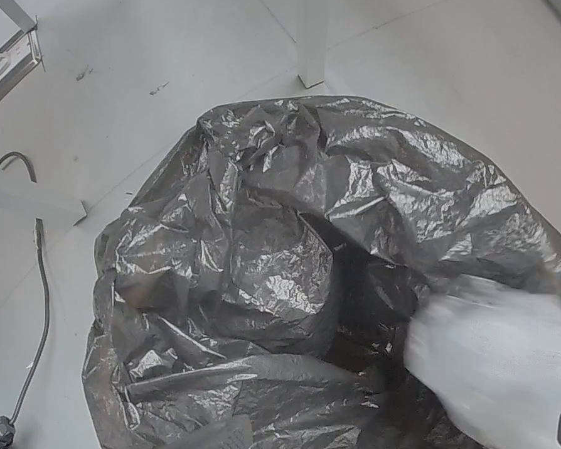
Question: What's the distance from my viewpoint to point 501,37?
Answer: 390mm

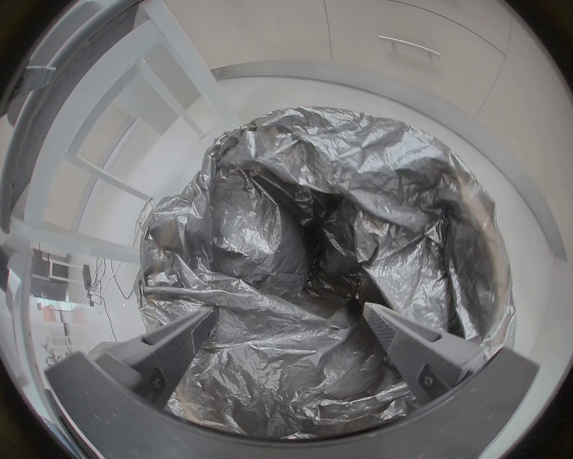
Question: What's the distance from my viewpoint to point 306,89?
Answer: 461mm

